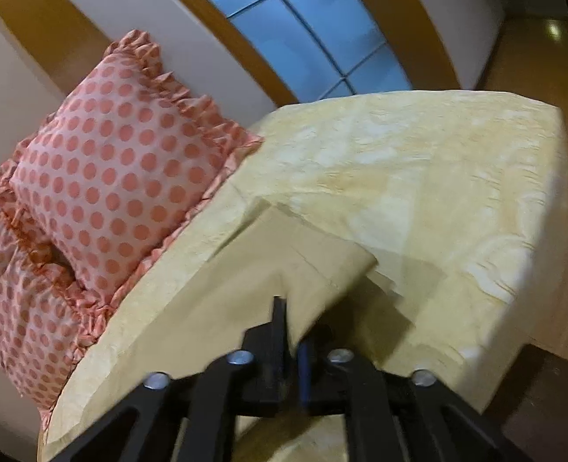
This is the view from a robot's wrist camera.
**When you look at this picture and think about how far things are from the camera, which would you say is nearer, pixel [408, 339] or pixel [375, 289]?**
pixel [408, 339]

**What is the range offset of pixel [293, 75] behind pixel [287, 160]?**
64.4 cm

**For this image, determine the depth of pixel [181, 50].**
49.0 cm

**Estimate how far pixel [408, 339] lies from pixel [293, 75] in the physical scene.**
106.5 cm

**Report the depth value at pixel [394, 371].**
9.3 cm

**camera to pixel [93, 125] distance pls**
34.6 cm

